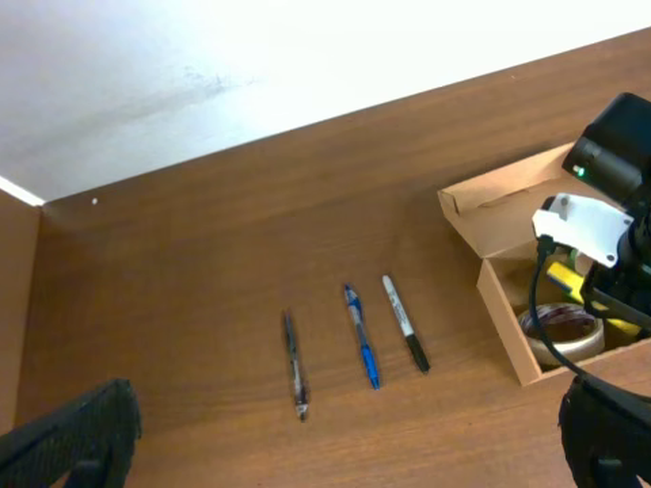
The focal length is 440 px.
Sideways move to line up with the yellow marker at 564,277, please.
Options: left by 216 millimeters | right by 216 millimeters
right by 216 millimeters
How far is it, along the gripper's heading, from the fingertips to the yellow marker at 564,277?
Options: 1454 millimeters | 686 millimeters | 153 millimeters | 324 millimeters
324 millimeters
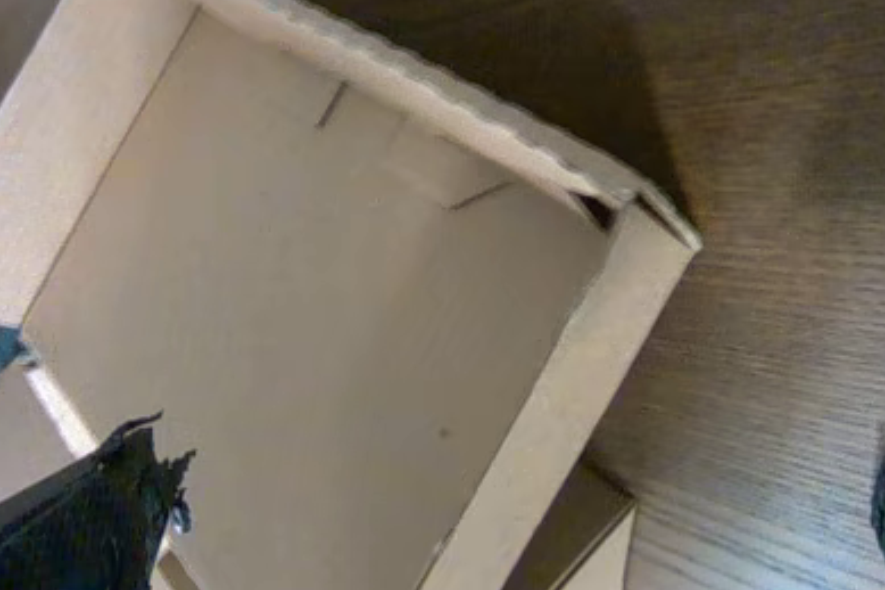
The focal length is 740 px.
Sideways move to line up with the box at 301,253, please.
Options: left by 61 millimeters | right by 61 millimeters
left by 61 millimeters
How far is it, along the gripper's heading, from the fingertips to the box at 301,253?
Options: 40 millimeters | 64 millimeters | 25 millimeters | 104 millimeters
104 millimeters
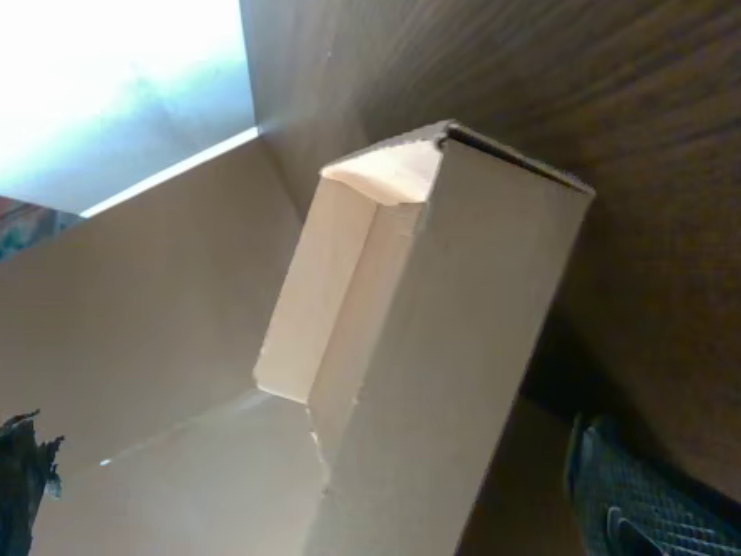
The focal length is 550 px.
Sideways move to line up with the cardboard at 445,218, please.
Options: right by 31 millimeters | left by 31 millimeters
right by 31 millimeters
How far is it, along the gripper's heading, from the fingertips to the cardboard at 445,218?
Options: 256 millimeters | 80 millimeters | 143 millimeters | 44 millimeters
44 millimeters
